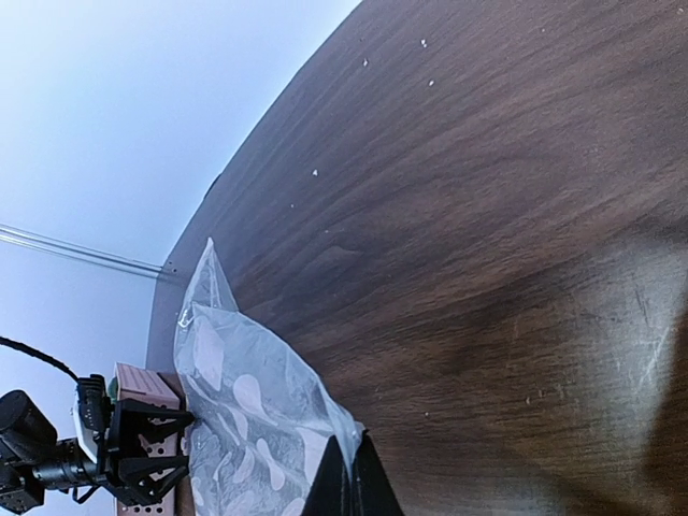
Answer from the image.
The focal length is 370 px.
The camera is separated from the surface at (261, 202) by 31.9 cm.
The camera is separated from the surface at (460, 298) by 12.9 cm.
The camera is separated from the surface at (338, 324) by 18.6 cm.
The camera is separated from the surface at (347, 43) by 26.5 cm.
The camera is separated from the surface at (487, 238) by 12.5 cm.
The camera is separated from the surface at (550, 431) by 8.8 cm.
